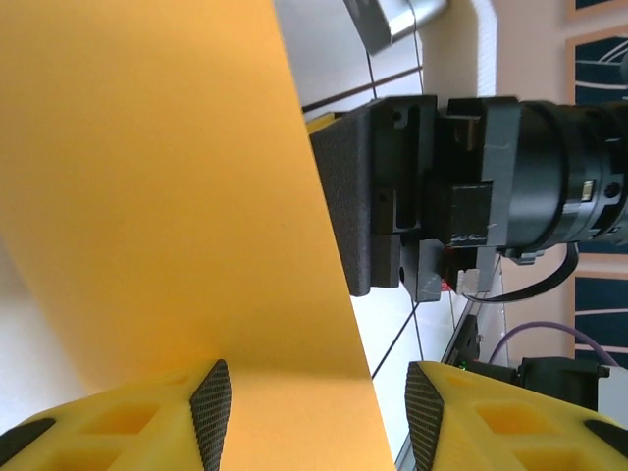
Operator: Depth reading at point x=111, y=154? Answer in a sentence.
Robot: I'd estimate 8.3 cm.
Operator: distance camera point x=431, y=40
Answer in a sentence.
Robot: It's 13.1 cm away.
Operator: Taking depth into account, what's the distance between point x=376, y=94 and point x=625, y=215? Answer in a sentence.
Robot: It's about 19.1 cm.
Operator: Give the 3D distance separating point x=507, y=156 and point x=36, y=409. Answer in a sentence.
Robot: My estimate is 15.7 cm.
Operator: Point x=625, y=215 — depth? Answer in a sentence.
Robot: It's 14.0 cm away.
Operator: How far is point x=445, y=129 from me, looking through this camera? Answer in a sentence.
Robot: I'd estimate 11.9 cm.
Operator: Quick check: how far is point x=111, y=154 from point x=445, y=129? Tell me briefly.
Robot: Looks like 9.3 cm.
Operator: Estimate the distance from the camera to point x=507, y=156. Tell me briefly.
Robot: Roughly 10.6 cm from the viewpoint.
